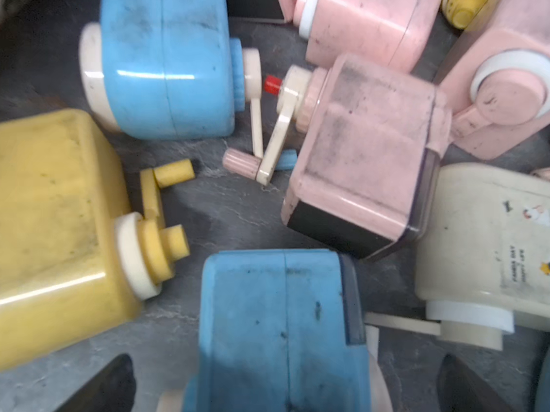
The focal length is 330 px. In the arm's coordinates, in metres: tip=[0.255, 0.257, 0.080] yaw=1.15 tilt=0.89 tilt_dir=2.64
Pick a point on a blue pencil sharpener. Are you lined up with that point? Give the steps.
Blue pencil sharpener: at (279, 309)
Going straight down, the gripper lands at: (283, 377)
Error right in the picture ≈ -0.001 m
Error up in the picture ≈ 0.018 m
Picture right, in the arm's axes = (cos(yaw), sin(yaw)) = (cos(1.15), sin(1.15)) = (0.408, 0.913)
Picture up, in the arm's axes = (-sin(yaw), cos(yaw)) = (-0.913, 0.408)
Move = error right × picture right + error up × picture up = -0.001 × (0.408, 0.913) + 0.018 × (-0.913, 0.408) = (-0.017, 0.006) m
Target = tip + move = (0.255, 0.257) + (-0.017, 0.006) = (0.238, 0.263) m
Distance to move = √((-0.017)² + 0.006²) = 0.018 m
Lined up (within 0.02 m)? 0.018 < 0.02, so yes
